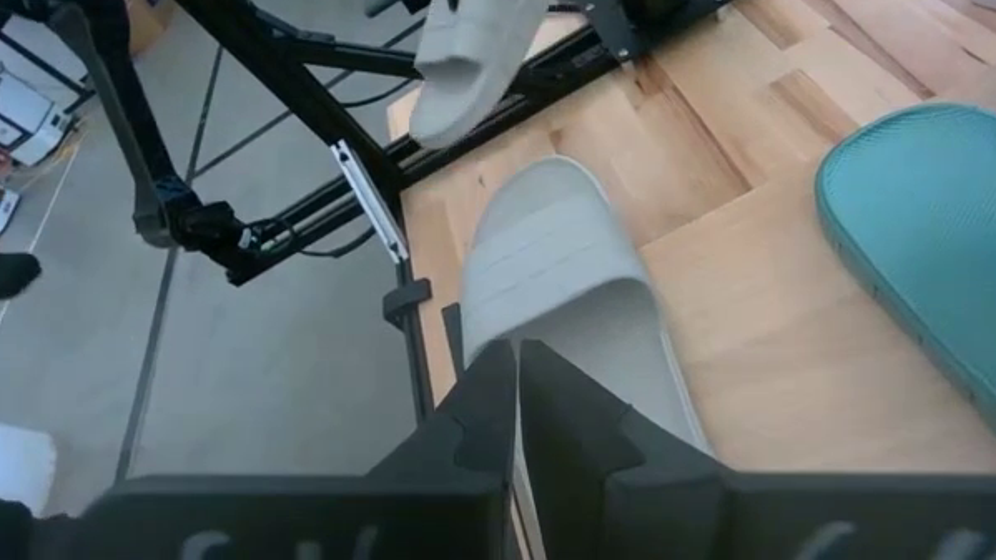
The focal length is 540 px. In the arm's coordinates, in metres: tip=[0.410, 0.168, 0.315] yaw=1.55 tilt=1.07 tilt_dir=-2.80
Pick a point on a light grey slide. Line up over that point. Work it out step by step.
Light grey slide: at (554, 284)
Going straight down, the gripper lands at: (769, 544)
Offset right in the picture ~ -0.038 m
Offset up in the picture ~ 0.091 m
Picture right, in the arm's axes = (cos(yaw), sin(yaw)) = (cos(1.55), sin(1.55)) = (0.021, 1.000)
Picture up, in the arm's axes = (-sin(yaw), cos(yaw)) = (-1.000, 0.021)
Move = offset right * picture right + offset up * picture up = -0.038 * (0.021, 1.000) + 0.091 * (-1.000, 0.021) = (-0.092, -0.036) m
Goal = tip + move = (0.410, 0.168) + (-0.092, -0.036) = (0.318, 0.132) m
Distance to move = sqrt((-0.092)**2 + (-0.036)**2) = 0.099 m
Lined up already (within 0.02 m)? 0.099 >= 0.02, so no
